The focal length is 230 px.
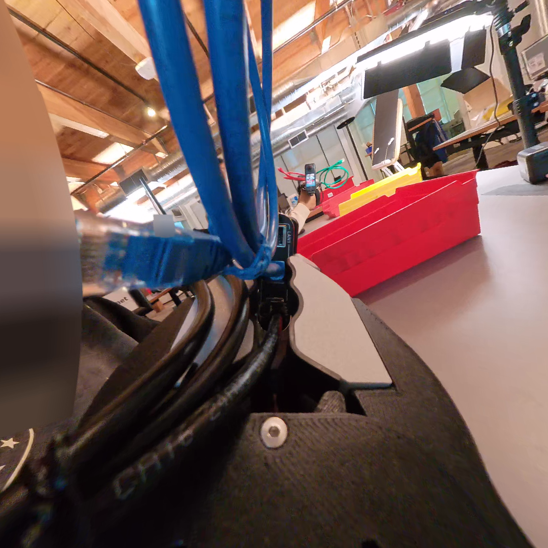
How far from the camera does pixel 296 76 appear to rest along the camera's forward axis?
13.038 ft

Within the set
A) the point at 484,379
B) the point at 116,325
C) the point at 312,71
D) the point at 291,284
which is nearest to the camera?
the point at 291,284

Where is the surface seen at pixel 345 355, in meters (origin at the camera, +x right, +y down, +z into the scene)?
(0.022, 0.025, 0.072)

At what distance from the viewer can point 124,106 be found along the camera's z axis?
11.964ft

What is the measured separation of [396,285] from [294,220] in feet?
0.65

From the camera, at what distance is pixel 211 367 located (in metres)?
0.07

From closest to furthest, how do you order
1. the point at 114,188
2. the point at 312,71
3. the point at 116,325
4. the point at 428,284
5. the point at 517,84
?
the point at 428,284, the point at 116,325, the point at 517,84, the point at 312,71, the point at 114,188

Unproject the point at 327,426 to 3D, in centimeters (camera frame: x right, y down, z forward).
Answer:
(1.2, 3.4, 5.1)

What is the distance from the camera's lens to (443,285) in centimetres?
30.6

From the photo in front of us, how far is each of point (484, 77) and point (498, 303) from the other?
9.120ft

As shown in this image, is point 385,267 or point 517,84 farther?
point 517,84

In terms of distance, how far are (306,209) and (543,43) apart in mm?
3480

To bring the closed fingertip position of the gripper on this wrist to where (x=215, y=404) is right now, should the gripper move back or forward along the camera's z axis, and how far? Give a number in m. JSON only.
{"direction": "back", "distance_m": 0.087}

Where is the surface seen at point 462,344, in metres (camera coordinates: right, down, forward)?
(0.178, 0.066, 0.216)

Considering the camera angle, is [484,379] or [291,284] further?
[484,379]

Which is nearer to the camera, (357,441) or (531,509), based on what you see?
(357,441)

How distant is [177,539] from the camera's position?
3.7 cm

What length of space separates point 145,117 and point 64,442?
17.661ft

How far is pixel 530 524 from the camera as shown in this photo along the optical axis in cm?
11.2

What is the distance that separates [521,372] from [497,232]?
28.8cm

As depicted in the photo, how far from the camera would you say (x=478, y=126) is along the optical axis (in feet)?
7.06

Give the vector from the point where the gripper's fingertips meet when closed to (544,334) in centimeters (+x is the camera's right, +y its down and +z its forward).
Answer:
(22.2, 5.8, 4.4)

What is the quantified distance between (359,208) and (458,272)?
28.0 centimetres

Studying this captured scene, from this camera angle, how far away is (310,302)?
0.09 m

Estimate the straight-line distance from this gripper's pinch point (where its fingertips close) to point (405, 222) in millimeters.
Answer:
300

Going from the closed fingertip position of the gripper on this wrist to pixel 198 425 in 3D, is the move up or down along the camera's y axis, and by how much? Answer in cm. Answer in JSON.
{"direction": "down", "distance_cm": 4.2}

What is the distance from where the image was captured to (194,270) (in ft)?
0.22
